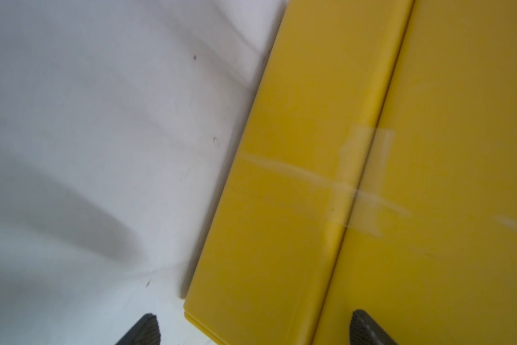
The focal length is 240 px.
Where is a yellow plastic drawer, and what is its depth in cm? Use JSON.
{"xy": [271, 248], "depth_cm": 12.1}
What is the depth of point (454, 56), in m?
0.102
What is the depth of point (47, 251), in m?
0.082
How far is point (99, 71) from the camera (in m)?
0.082
